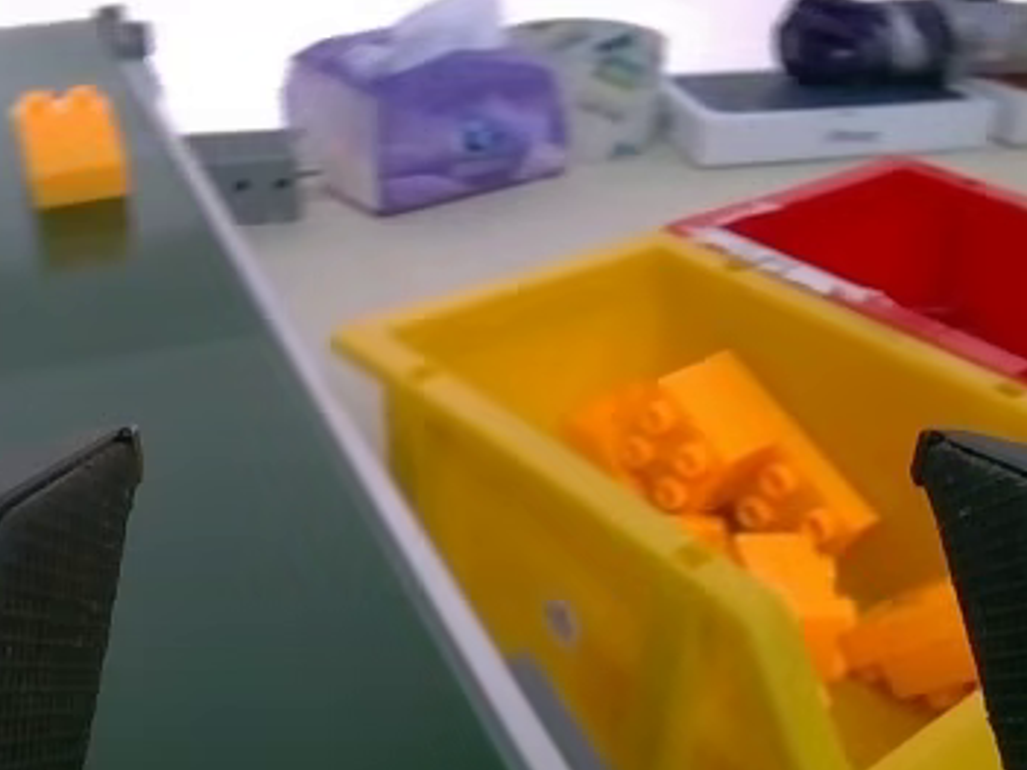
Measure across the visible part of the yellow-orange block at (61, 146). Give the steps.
Real size ~ 3.3 cm
Opposite edges: (20, 154), (118, 137)
Size in pixels = sqrt((118 - 20)**2 + (154 - 137)**2) = 99 px
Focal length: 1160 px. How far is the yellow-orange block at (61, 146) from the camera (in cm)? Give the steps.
Distance = focal length * real size / size in pixels = 1160 * 3.3 / 99 = 38.7 cm
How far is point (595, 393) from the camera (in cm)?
34.6
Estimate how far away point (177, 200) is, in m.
0.39
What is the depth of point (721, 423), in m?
0.31
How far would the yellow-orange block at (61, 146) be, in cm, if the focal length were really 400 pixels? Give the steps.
Distance = focal length * real size / size in pixels = 400 * 3.3 / 99 = 13.3 cm
